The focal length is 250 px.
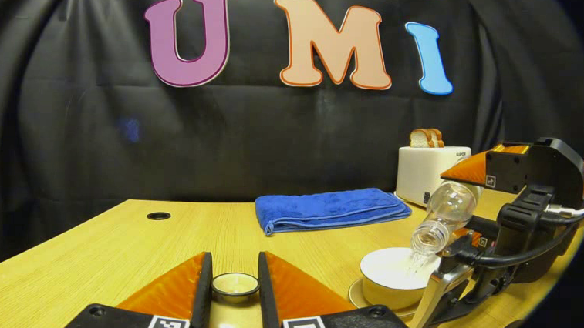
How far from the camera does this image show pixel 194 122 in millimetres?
573

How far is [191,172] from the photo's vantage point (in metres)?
0.59

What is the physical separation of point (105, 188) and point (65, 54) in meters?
0.44

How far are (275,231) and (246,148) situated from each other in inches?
10.64

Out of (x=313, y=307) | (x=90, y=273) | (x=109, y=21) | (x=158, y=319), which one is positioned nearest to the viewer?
(x=158, y=319)

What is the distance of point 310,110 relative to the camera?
62.0 centimetres

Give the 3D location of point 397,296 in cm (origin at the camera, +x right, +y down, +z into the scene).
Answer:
(9.3, 12.0, 16.0)

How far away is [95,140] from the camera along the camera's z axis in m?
0.48

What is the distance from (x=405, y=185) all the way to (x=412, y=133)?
15.5 centimetres

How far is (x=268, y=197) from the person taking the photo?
598mm

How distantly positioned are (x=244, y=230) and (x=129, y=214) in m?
0.26

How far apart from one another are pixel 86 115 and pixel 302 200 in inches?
23.63

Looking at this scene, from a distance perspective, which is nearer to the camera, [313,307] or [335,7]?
[313,307]

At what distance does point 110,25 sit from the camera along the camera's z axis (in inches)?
17.65

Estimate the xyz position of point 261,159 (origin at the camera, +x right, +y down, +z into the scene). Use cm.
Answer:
(-7.8, -1.2, 62.4)

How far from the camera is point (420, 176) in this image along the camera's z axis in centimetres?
55.5

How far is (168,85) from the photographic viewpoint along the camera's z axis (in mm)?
545

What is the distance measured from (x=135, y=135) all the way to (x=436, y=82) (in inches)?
36.38

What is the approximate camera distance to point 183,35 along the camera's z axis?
50.6 cm

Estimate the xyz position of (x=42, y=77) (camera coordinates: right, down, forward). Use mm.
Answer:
(-603, -244, 337)

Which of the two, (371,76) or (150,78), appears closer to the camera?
(150,78)

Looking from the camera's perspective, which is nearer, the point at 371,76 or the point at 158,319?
the point at 158,319

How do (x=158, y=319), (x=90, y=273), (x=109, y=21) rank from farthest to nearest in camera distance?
(x=109, y=21) → (x=90, y=273) → (x=158, y=319)
